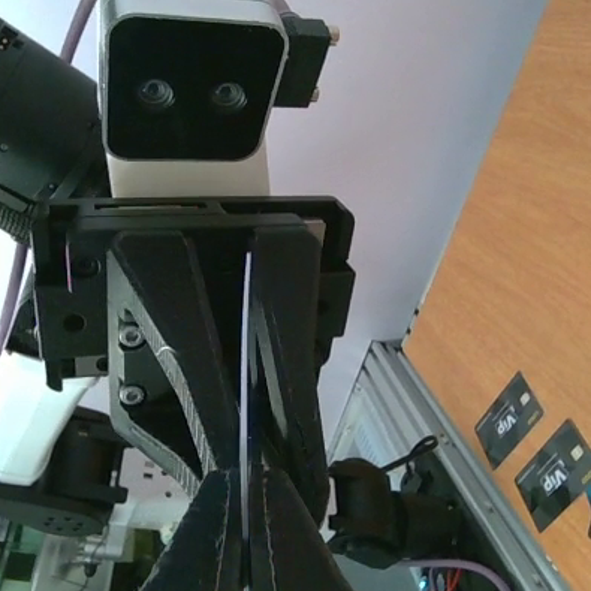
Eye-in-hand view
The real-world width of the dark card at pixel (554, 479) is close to 47 mm.
